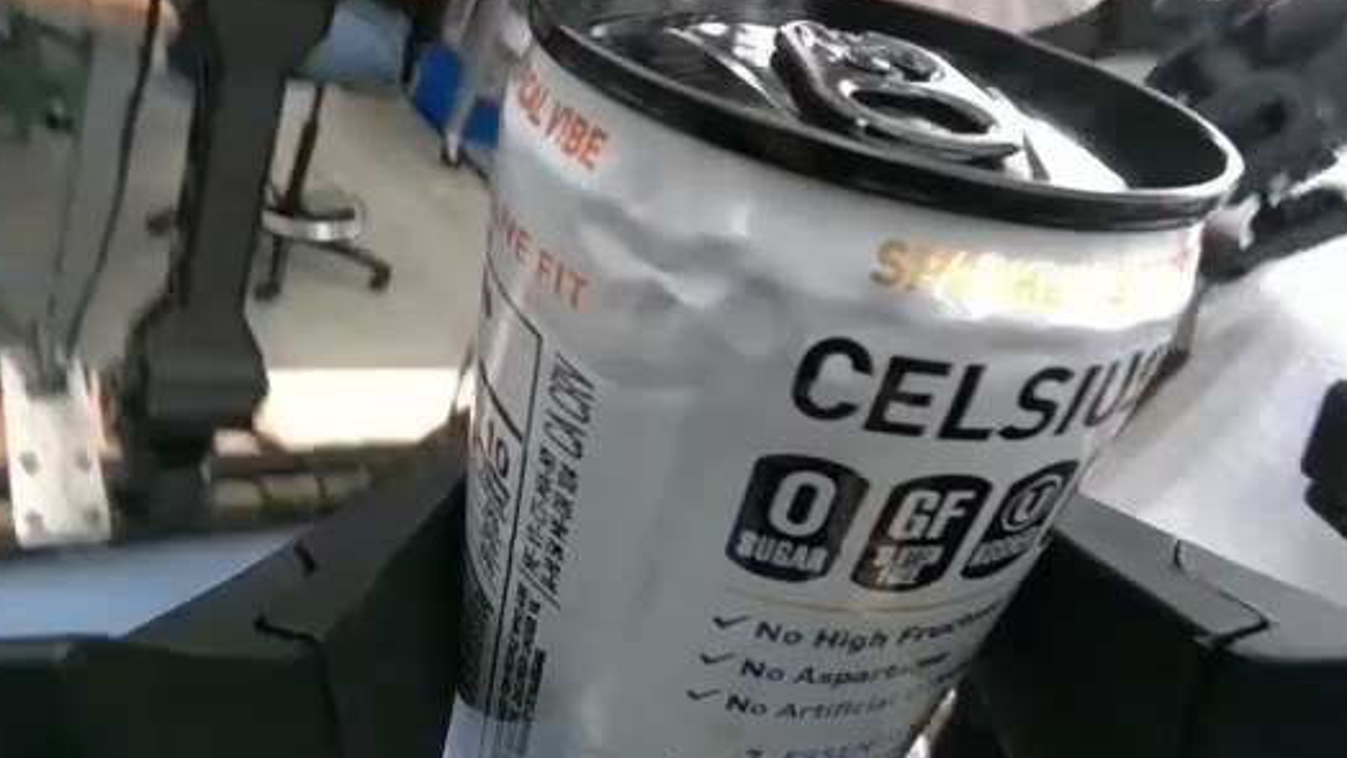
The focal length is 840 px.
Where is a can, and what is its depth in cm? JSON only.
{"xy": [847, 209], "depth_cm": 5.2}
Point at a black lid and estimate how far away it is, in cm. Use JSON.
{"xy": [906, 104], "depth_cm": 7.4}
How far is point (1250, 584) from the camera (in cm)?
6.6
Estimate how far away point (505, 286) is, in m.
0.066
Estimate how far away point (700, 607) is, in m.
0.065
